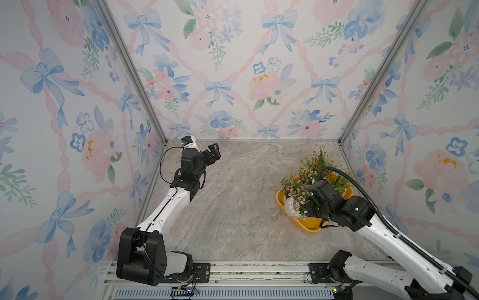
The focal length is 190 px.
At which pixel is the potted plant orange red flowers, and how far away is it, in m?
(342, 185), 0.874 m
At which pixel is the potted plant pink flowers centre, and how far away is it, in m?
(300, 181), 0.839 m
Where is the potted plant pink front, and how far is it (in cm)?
(294, 201), 72.8 cm
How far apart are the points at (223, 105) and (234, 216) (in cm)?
60.9
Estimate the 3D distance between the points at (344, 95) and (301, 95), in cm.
23.6
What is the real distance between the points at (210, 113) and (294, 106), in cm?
48.8
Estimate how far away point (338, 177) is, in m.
0.883
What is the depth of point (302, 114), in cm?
111.5
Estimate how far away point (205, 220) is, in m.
0.898
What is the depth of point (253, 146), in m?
1.203
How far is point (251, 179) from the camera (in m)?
1.044
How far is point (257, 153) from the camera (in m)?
1.165
